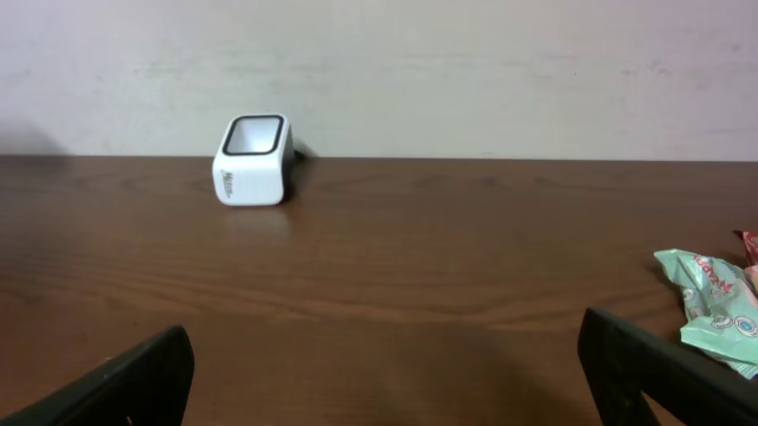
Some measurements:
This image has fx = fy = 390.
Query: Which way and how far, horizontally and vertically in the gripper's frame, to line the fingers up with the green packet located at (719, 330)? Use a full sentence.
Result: Aligning the claw with the green packet located at (719, 330) in the tool frame takes 9.5 inches to the right and 4.6 inches down.
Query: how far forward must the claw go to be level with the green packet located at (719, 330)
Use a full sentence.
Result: Ignoring sideways offset, the green packet located at (719, 330) is ahead of the fingertips along the approach axis by 5.4 inches.
